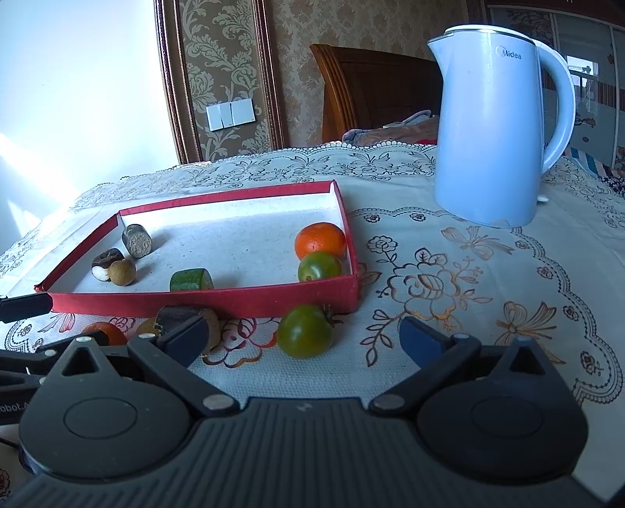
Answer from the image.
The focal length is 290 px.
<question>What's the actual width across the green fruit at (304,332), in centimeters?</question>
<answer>3.3</answer>
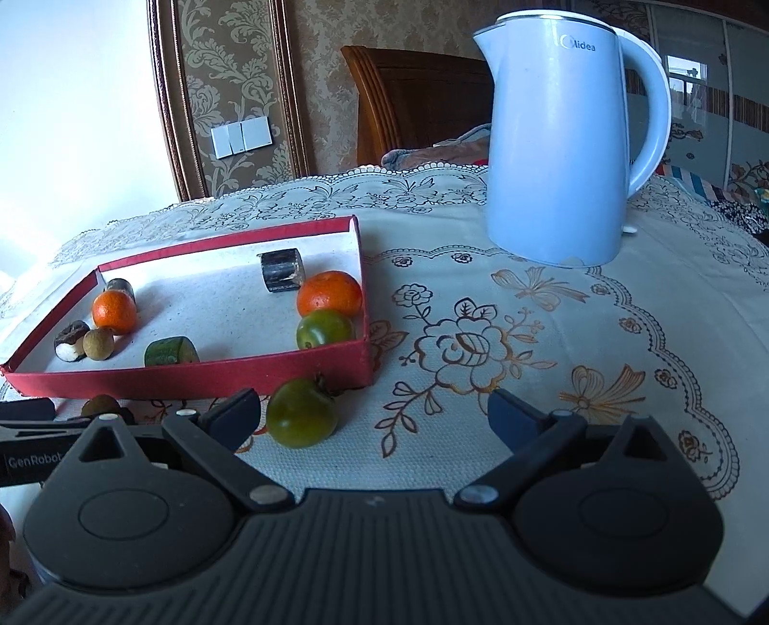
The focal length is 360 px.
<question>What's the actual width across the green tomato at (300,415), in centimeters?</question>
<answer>3.2</answer>
